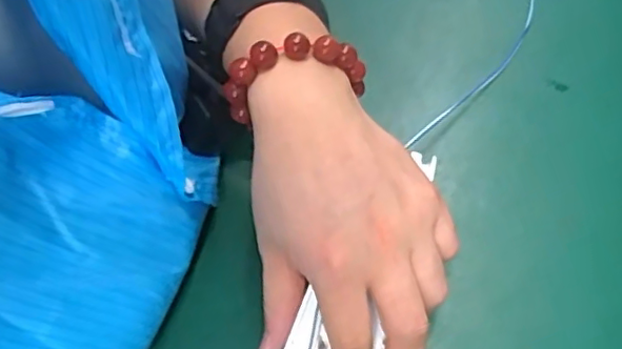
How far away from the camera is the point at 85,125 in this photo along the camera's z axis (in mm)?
312

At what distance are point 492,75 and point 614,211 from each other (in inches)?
4.74

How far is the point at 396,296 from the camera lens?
29.4cm

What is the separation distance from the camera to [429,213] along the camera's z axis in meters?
0.311

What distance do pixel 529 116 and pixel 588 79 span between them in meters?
0.051

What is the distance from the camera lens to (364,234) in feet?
0.954

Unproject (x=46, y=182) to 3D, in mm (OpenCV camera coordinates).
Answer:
(-115, 3, 301)

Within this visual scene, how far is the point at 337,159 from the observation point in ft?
0.999

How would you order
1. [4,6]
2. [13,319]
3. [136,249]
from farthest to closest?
1. [136,249]
2. [13,319]
3. [4,6]

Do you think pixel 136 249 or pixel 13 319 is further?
pixel 136 249

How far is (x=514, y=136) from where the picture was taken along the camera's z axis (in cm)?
39.7

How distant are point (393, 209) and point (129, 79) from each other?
0.427ft

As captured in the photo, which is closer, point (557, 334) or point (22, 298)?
point (22, 298)

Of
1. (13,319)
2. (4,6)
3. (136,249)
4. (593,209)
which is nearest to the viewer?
(4,6)

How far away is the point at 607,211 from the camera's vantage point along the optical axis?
14.82 inches

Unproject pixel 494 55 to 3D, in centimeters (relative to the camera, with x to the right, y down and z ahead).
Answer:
(12.8, -8.3, 41.7)

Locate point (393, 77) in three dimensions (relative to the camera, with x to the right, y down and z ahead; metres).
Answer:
(0.058, -0.067, 0.425)

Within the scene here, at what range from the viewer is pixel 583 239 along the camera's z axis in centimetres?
37.4

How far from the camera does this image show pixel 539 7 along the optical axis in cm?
42.3

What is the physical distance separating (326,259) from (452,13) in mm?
239

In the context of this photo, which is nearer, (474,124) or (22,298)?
(22,298)

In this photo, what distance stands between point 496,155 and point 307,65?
147 mm

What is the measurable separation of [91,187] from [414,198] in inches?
6.06
